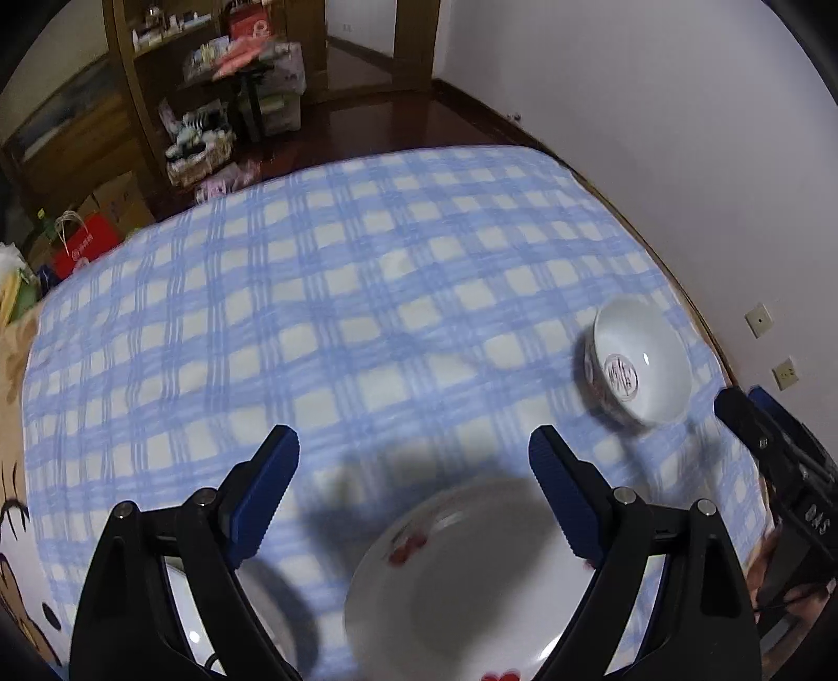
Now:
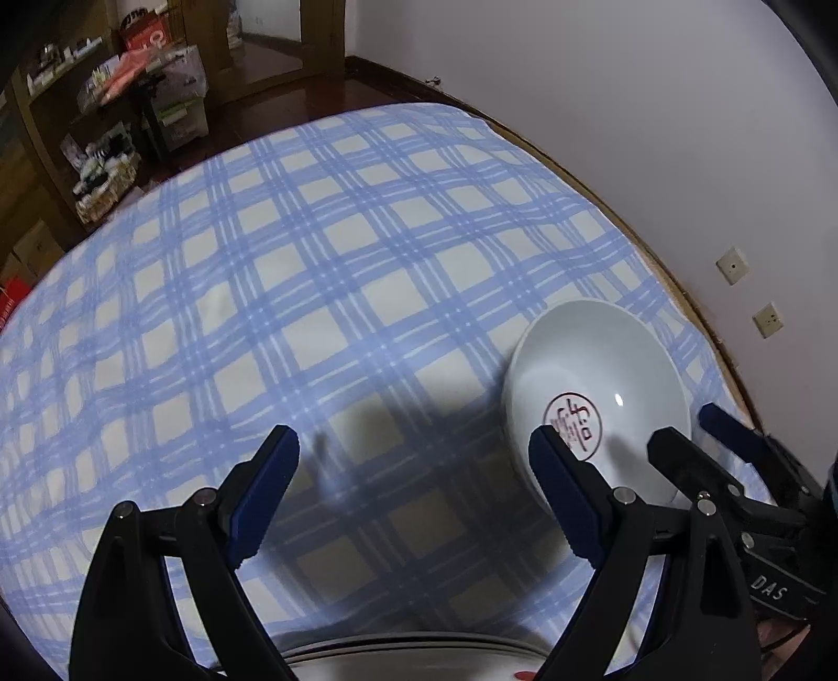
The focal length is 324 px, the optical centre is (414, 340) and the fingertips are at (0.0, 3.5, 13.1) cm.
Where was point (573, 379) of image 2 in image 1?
[622, 348]
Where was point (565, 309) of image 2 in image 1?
[621, 302]
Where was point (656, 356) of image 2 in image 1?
[679, 352]
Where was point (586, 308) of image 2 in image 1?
[633, 304]
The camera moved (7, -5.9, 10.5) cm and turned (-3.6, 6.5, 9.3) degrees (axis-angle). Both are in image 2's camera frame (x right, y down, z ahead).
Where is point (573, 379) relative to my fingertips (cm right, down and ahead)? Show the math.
Same point in image 1: (622, 348)
Lens distortion: too large to triangulate
Depth ≈ 16.4 cm
Right of the camera ≈ 8.9 cm
Down from the camera ≈ 2.2 cm
From the fingertips = (right, down, depth) − fingertips = (8.9, 2.2, 16.4) − (0.0, 3.5, 13.1) = (8.9, -1.3, 3.3) cm
Would the fingertips close on that exact spot? no
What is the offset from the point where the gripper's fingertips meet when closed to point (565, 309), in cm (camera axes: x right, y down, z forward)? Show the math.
Same point in image 1: (621, 302)
Lens distortion: too large to triangulate
Depth ≈ 14.0 cm
Right of the camera ≈ 7.1 cm
Down from the camera ≈ -1.5 cm
From the fingertips = (right, down, depth) − fingertips = (7.1, -1.5, 14.0) − (0.0, 3.5, 13.1) = (7.1, -5.0, 0.9) cm
Would the fingertips close on that exact spot? no
